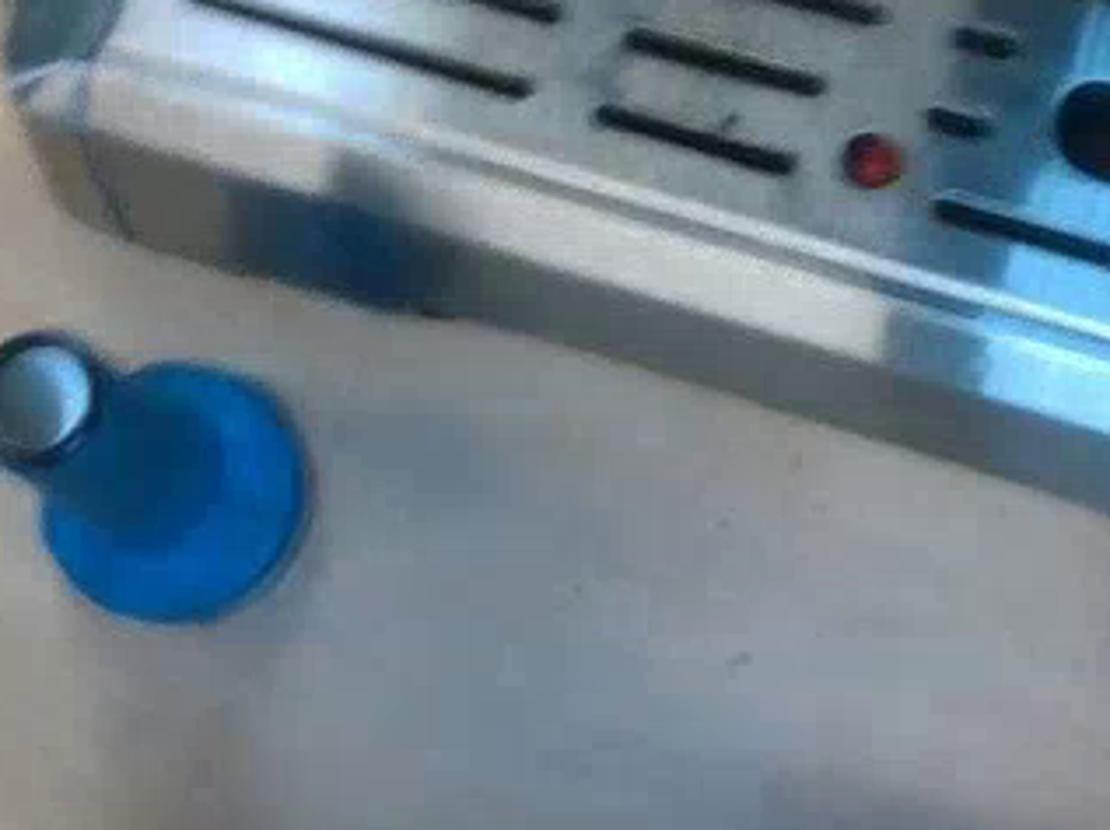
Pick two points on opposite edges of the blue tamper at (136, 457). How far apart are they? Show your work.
Real size: about 4.6 cm
Edge pixels: (104, 606), (158, 363)
Size in the image = sqrt((158 - 104)^2 + (606 - 363)^2) = 249 px
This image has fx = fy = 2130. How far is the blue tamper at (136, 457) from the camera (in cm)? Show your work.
Distance = focal length * real size / size in the image = 2130 * 4.6 / 249 = 39.3 cm
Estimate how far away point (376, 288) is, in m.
0.406
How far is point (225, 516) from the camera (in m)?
0.394
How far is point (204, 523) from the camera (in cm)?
39.2
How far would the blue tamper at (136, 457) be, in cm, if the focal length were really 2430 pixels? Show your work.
Distance = focal length * real size / size in the image = 2430 * 4.6 / 249 = 44.9 cm
